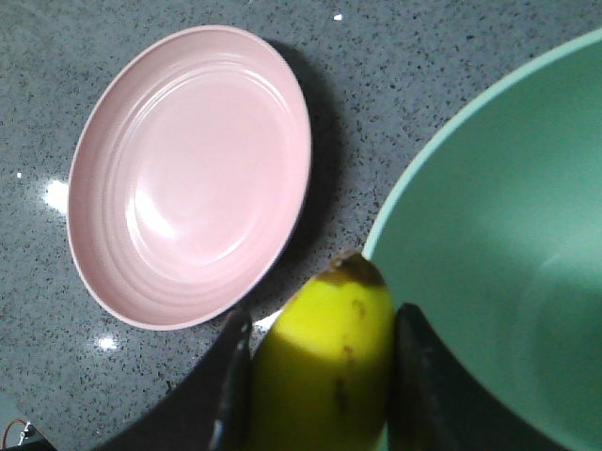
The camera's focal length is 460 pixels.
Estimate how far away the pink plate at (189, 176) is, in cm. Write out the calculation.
True size ≈ 19.1 cm
Edge pixels: (118, 318), (258, 39)
Apparent size = √((258 − 118)² + (318 − 39)²) = 312 px
Distance = focal length × true size / apparent size = 460 × 19.1 / 312 = 28.2 cm
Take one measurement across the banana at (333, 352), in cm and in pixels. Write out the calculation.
True size ≈ 2.8 cm
Edge pixels: (258, 348), (392, 356)
Apparent size = √((392 − 258)² + (356 − 348)²) = 134 px
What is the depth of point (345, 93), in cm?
27.7
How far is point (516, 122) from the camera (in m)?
0.153
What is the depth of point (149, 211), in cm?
32.2
